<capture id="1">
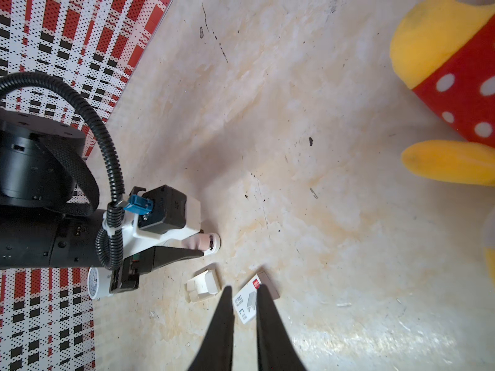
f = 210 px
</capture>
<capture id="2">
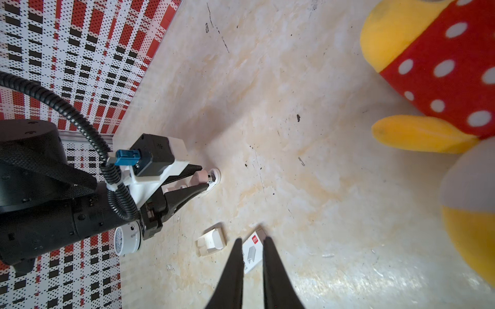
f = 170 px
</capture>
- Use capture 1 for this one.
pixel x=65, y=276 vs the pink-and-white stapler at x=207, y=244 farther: pixel x=65, y=276
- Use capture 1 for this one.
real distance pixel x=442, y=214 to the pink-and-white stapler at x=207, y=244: 244 mm
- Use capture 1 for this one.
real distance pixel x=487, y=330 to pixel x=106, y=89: 861 mm
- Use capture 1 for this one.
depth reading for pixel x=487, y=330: 140 mm
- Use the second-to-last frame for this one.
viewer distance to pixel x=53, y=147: 158 mm
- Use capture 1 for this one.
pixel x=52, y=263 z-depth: 186 mm
